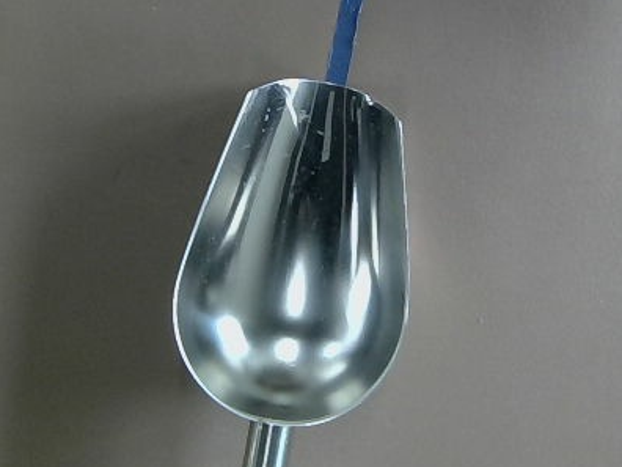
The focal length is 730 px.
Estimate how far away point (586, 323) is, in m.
0.351
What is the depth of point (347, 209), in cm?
32.4
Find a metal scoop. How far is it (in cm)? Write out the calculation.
Position in the image: (292, 286)
Opposite edges: (179, 276), (397, 349)
Size in pixels = √((397 − 179)² + (349 − 276)²) = 230 px
Actual size ≈ 9.8 cm
Distance from the camera = focal length × actual size ÷ size in pixels = 730 × 9.8 ÷ 230 = 31.1 cm
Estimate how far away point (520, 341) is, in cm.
35.0
